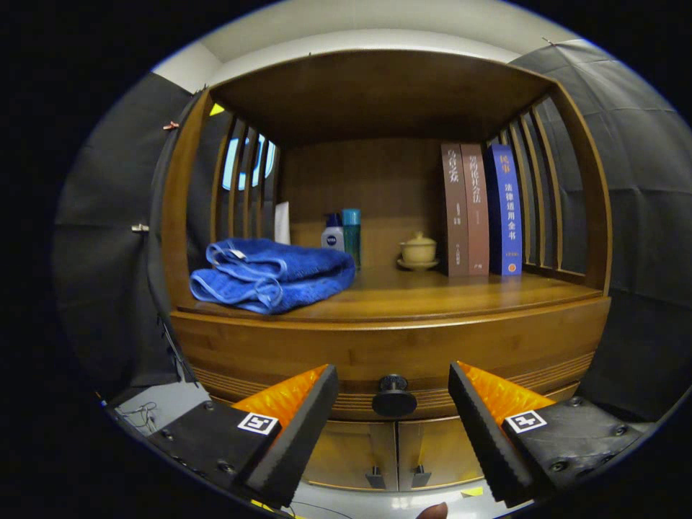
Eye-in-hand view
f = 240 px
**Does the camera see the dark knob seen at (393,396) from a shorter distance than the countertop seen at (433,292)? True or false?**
True.

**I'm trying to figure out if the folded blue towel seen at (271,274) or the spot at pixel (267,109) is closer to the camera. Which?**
The folded blue towel seen at (271,274).

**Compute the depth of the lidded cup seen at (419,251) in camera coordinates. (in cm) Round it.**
44 centimeters.

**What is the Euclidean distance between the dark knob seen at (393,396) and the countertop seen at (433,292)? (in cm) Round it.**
16 centimeters.

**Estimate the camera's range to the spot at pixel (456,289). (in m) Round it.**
0.28 meters.

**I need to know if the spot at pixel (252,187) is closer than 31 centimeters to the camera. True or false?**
False.

